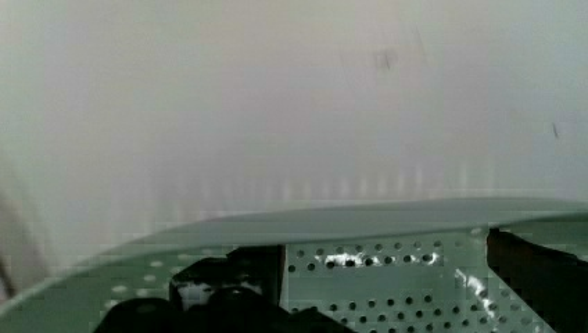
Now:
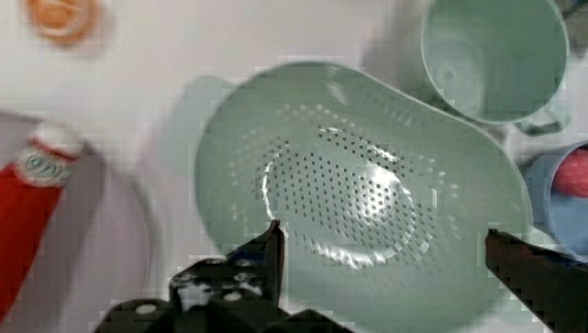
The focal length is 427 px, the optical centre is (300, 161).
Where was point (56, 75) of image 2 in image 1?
out of view
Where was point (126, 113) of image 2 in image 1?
out of view
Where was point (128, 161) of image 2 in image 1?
out of view
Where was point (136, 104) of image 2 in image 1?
out of view
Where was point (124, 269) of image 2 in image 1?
out of view
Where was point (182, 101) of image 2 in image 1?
out of view
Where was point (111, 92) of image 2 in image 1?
out of view
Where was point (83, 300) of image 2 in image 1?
out of view
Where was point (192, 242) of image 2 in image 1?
out of view
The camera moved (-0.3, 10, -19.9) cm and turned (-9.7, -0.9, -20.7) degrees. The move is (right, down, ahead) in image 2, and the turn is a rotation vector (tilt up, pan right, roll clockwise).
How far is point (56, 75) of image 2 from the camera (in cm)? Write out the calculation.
Same point in image 1: out of view, so can't triangulate
Estimated depth ~ 40.5 cm
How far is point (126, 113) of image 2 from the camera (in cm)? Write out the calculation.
Same point in image 1: out of view, so can't triangulate
Estimated depth ~ 40.2 cm
